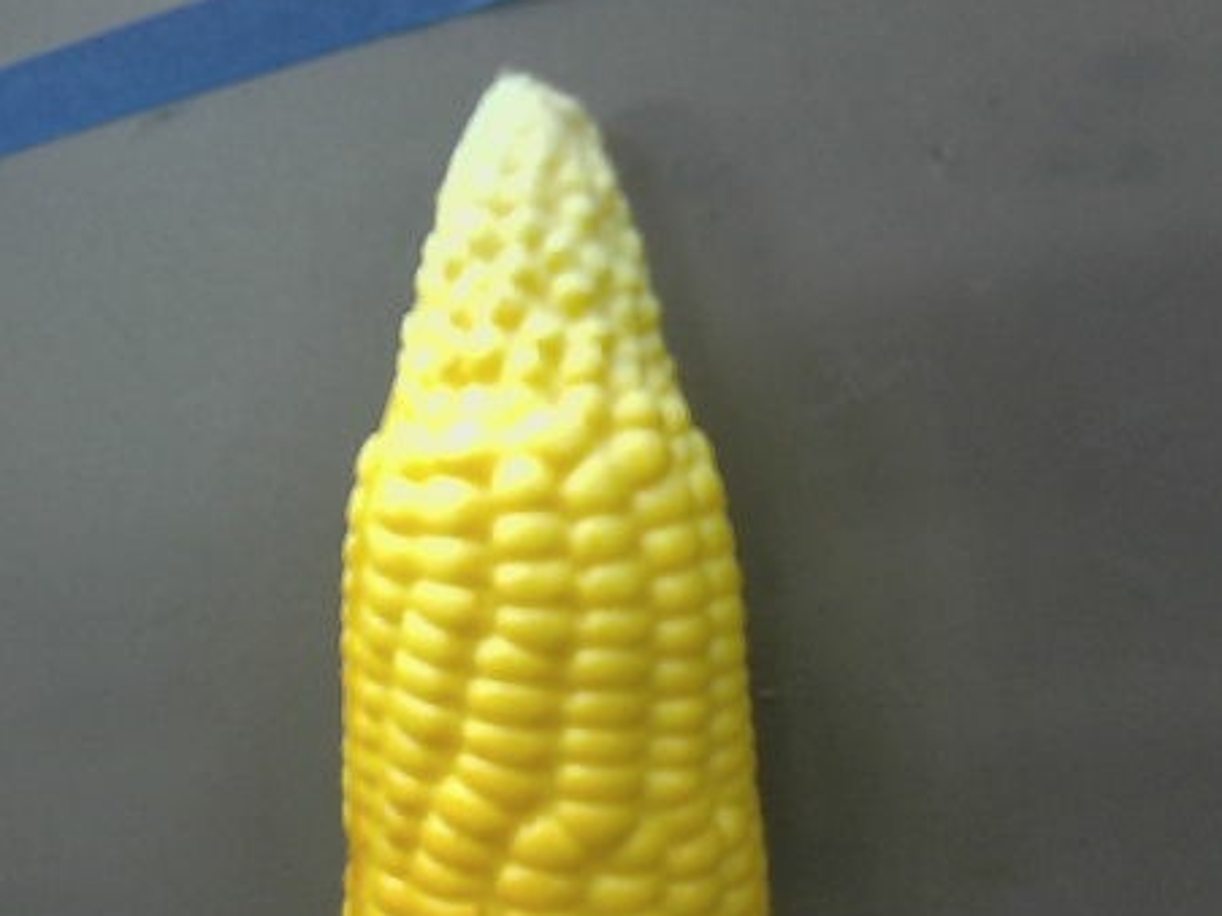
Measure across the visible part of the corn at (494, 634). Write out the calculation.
Actual span ≈ 4.1 cm
Edges: (342, 639), (745, 626)
Span in pixels = √((745 - 342)² + (639 - 626)²) = 403 px
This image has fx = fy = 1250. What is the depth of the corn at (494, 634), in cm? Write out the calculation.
Depth = focal length · actual span / span in pixels = 1250 · 4.1 / 403 = 12.7 cm
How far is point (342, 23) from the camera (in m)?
0.145
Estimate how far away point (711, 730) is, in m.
0.122
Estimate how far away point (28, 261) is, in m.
0.164
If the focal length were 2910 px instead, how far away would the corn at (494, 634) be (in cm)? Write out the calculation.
Depth = focal length · actual span / span in pixels = 2910 · 4.1 / 403 = 29.6 cm
